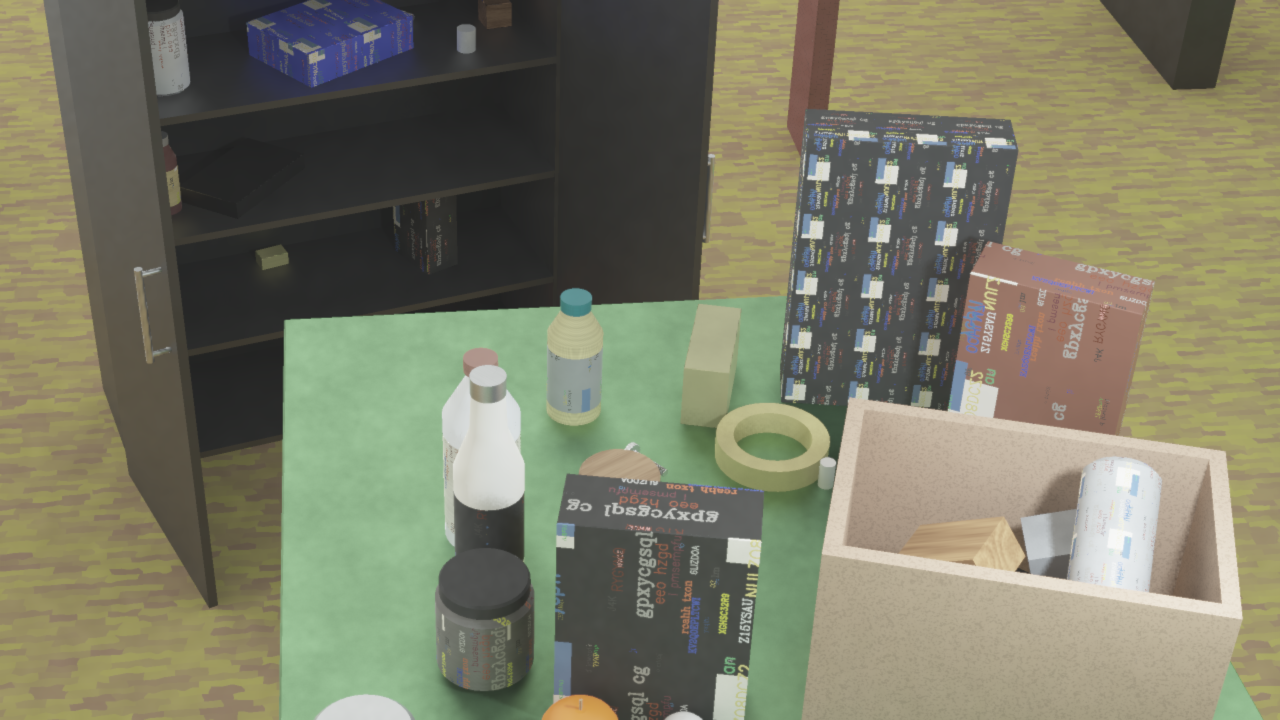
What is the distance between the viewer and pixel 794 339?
6.099 feet

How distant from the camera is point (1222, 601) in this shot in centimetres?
135.1

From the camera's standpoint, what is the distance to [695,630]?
145.8 cm

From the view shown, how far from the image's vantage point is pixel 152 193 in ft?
7.952

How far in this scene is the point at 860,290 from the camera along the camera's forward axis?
5.981 feet

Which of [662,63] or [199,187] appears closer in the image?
[662,63]

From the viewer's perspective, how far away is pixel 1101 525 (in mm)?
1419

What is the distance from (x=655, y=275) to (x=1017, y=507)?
144.0cm

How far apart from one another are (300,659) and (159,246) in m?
1.035

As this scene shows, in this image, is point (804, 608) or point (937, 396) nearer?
point (804, 608)

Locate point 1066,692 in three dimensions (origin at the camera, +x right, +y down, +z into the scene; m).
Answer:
(0.318, 0.248, 1.406)

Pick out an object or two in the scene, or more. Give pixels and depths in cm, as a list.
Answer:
- cap [826, 473]: 178.0 cm
- bottle [489, 472]: 155.0 cm

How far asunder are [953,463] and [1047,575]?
0.393 ft

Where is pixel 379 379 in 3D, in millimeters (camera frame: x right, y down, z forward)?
(-264, 20, 1910)

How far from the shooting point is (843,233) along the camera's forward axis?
178.7cm

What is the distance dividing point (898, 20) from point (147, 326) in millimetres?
2584

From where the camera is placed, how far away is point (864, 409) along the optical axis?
1.526 m

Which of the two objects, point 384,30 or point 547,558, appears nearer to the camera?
point 547,558
